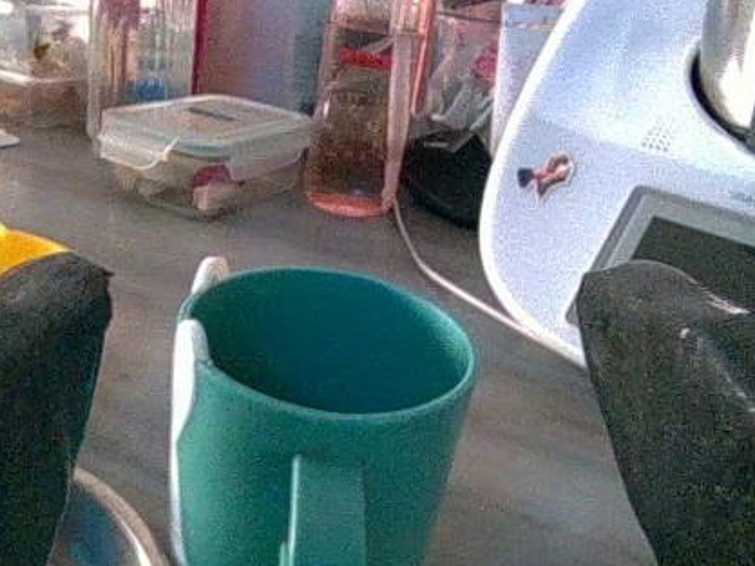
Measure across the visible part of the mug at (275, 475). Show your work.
Real size ~ 7.3 cm
Edge pixels: (170, 447), (436, 520)
Apparent size = sqrt((436 - 170)**2 + (520 - 447)**2) = 276 px
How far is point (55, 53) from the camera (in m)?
0.659
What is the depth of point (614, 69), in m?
0.412
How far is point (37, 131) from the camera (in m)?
0.680
